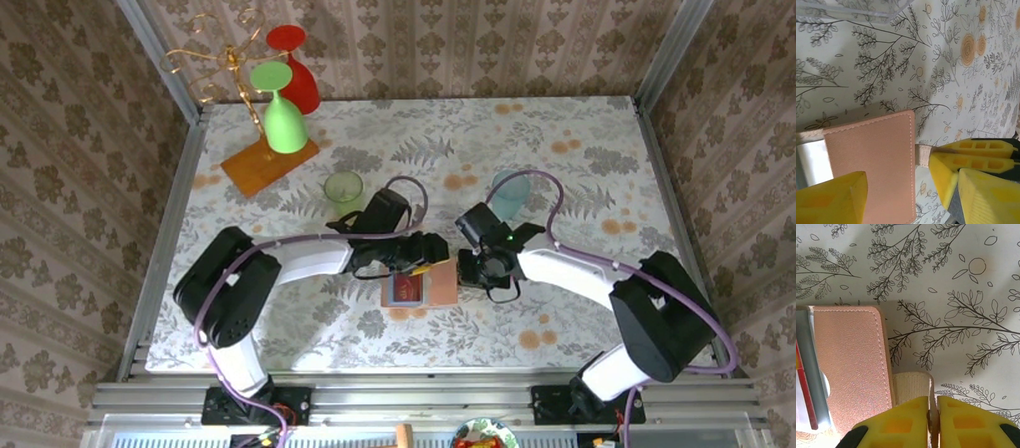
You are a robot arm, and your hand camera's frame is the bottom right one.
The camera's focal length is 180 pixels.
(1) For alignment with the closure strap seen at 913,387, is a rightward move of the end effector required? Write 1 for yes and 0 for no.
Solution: 0
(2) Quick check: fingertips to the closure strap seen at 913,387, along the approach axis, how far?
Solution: 0.027 m
